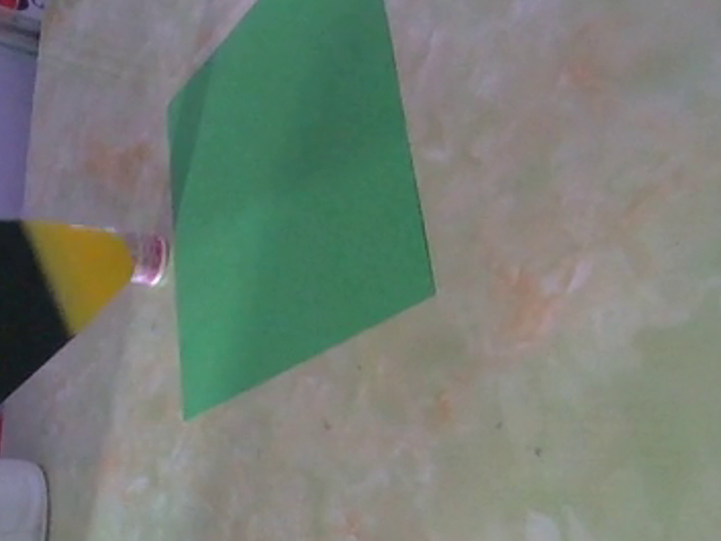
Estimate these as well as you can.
Distance from camera: which is greater, the spot at (60,199) or the spot at (530,227)?
Answer: the spot at (60,199)
Distance from camera: which is greater, the spot at (293,448) or the spot at (558,68)?
Answer: the spot at (293,448)
Distance from camera: which is greater, the spot at (713,180) or the spot at (101,486)?
Answer: the spot at (101,486)
Can you measure the spot at (558,68) to the spot at (354,243)?
Answer: 11 centimeters
what is distance of the spot at (354,243) to the camera
Answer: 32 centimeters
